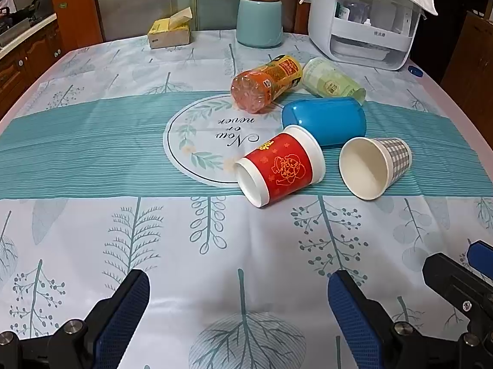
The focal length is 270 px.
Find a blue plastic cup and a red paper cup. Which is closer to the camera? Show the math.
Blue plastic cup: at (333, 121), depth ≈ 30.6 cm
Red paper cup: at (285, 163), depth ≈ 24.9 cm
Depths: 24.9 < 30.6
Answer: red paper cup
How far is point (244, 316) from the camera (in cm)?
21.6
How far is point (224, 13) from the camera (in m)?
0.63
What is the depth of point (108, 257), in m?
0.24
